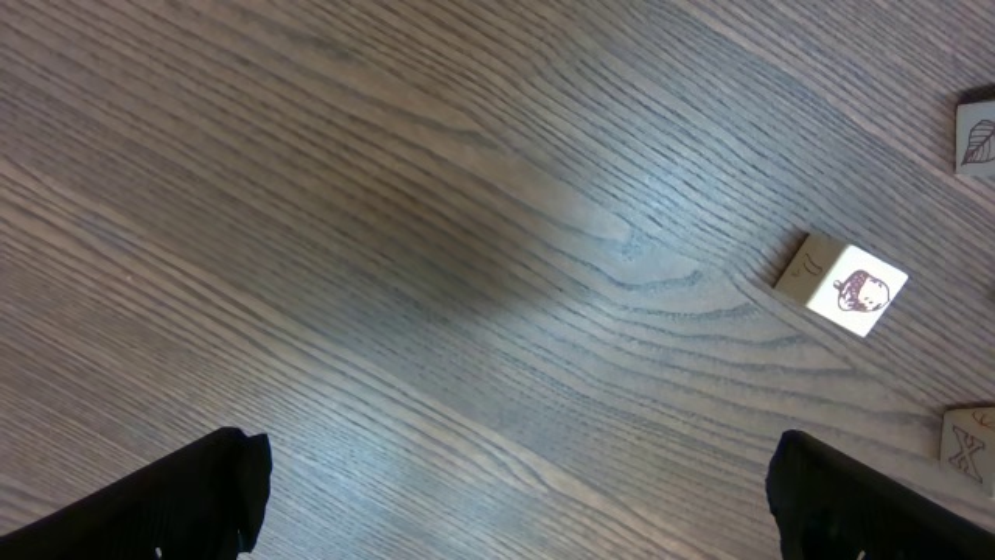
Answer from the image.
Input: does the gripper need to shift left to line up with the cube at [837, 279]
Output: no
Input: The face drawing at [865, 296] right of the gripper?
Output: yes
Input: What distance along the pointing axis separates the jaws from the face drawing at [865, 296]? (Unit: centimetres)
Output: 11.3 centimeters
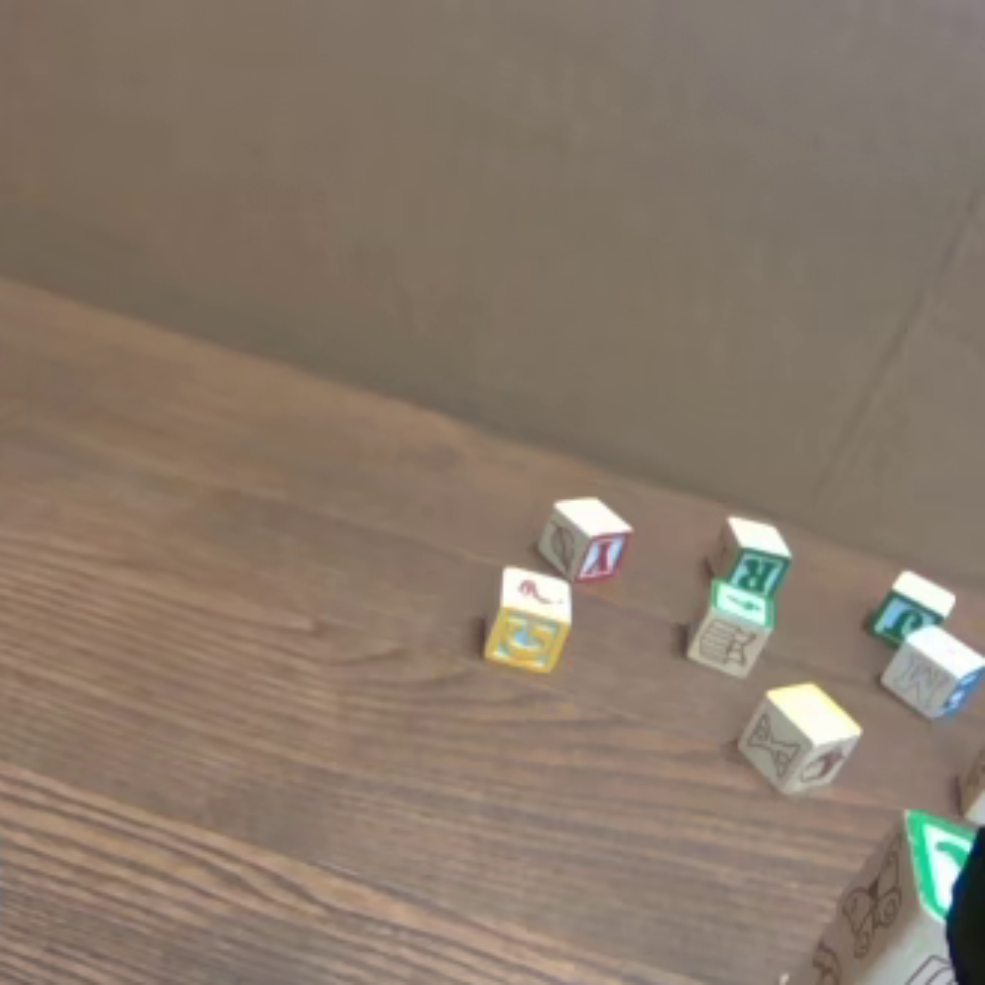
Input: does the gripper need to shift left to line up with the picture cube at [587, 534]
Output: no
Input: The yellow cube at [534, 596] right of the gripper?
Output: yes
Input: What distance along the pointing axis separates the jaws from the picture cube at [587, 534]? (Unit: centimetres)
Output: 35.6 centimeters
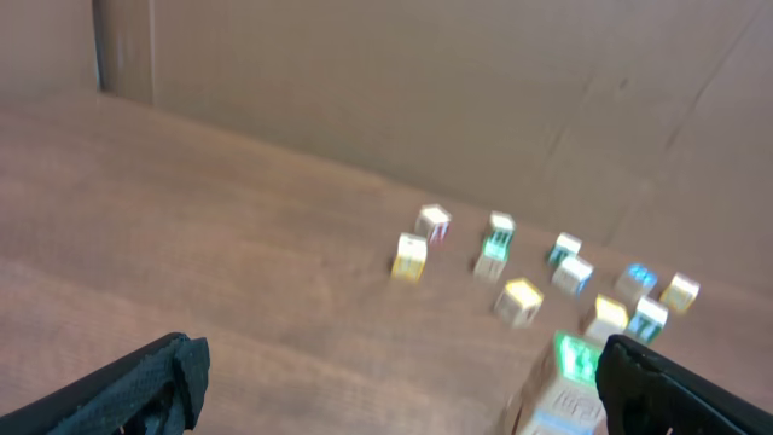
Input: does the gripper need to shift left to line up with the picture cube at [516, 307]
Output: no
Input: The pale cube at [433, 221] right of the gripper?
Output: yes
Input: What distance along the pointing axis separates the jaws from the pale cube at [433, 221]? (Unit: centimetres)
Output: 35.8 centimeters
